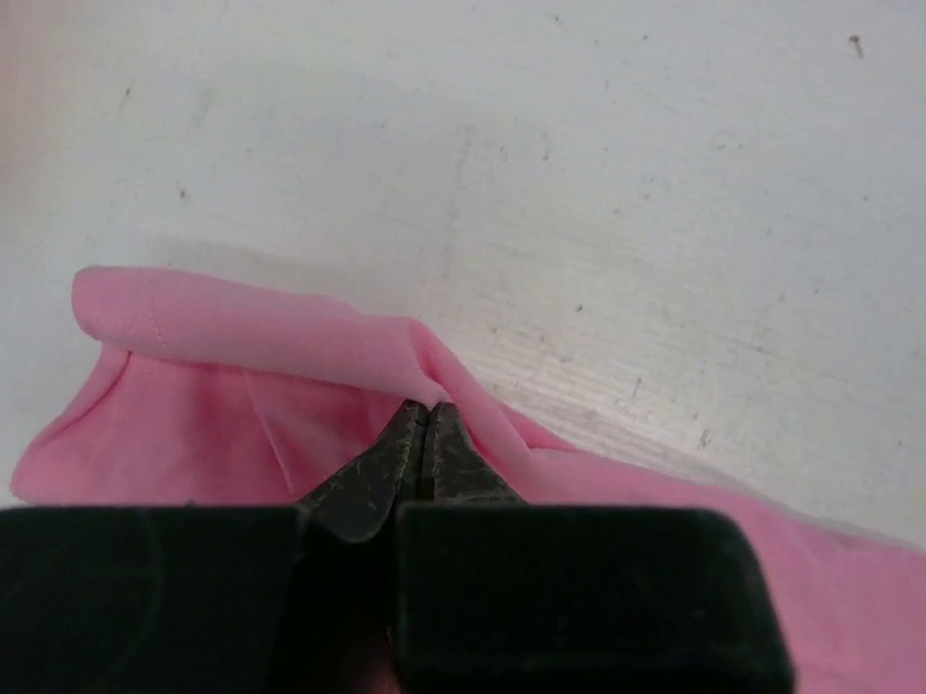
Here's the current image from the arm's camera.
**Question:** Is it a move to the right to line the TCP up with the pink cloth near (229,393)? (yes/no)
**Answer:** No.

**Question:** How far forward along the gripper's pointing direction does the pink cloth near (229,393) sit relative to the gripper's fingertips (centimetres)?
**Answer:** 3.8

